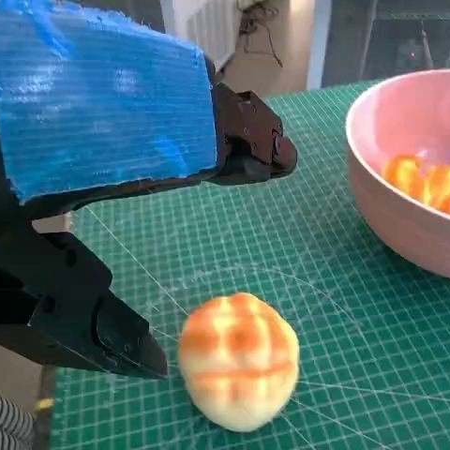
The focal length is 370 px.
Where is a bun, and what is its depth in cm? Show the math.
Pixel: (239, 360)
Edges: (190, 313), (283, 406)
Size in pixels = √((283 − 190)² + (406 − 313)²) = 132 px
True size ≈ 7.2 cm
Depth = focal length × true size ÷ size in pixels = 370 × 7.2 ÷ 132 = 20.2 cm
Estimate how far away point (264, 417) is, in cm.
19.2
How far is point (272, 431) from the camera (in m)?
0.213
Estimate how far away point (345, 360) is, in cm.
23.8
